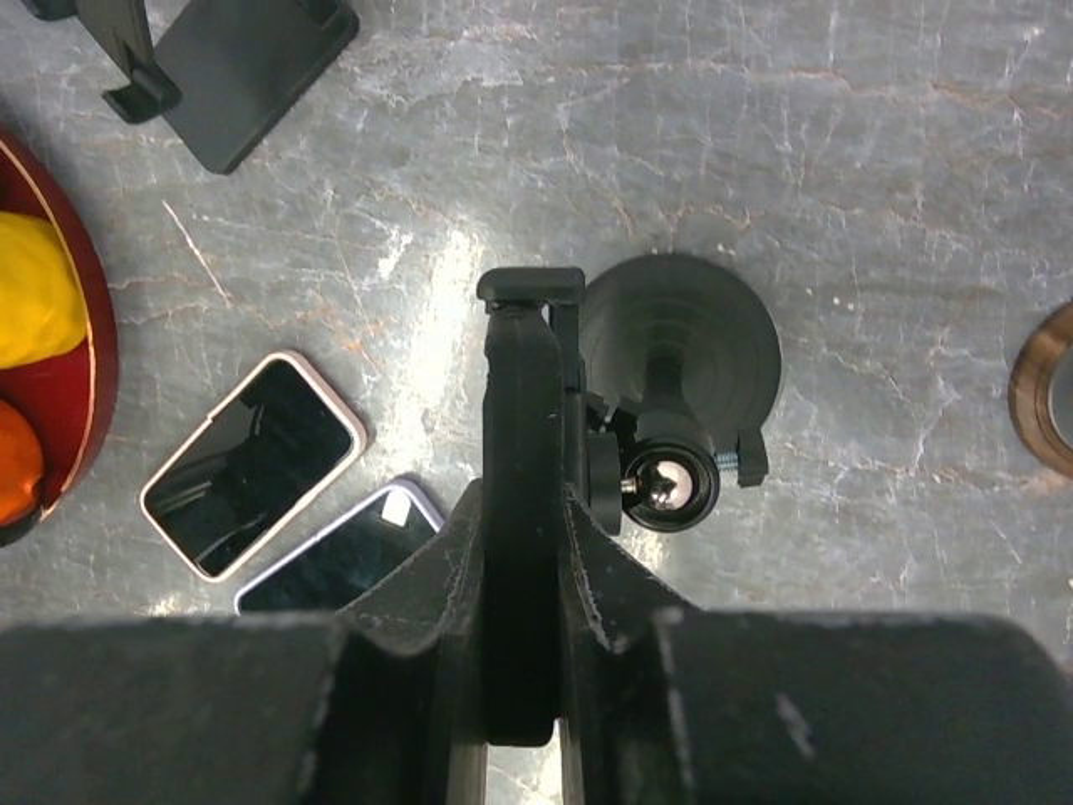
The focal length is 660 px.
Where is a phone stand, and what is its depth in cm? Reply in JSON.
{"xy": [232, 66], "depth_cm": 33.6}
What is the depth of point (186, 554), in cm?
40.5
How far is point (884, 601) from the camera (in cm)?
34.0
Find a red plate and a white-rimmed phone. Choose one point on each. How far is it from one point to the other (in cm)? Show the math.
Red plate: pixel (64, 394), depth ≈ 40.3 cm
White-rimmed phone: pixel (280, 436), depth ≈ 37.4 cm
Difference across the image ≈ 14.9 cm
Depth difference = 40.3 − 37.4 = 2.9 cm
Straight-line distance = √(difference across the image² + depth difference²) = √(14.9² + 2.9²) = 15.2 cm
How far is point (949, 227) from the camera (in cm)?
29.7
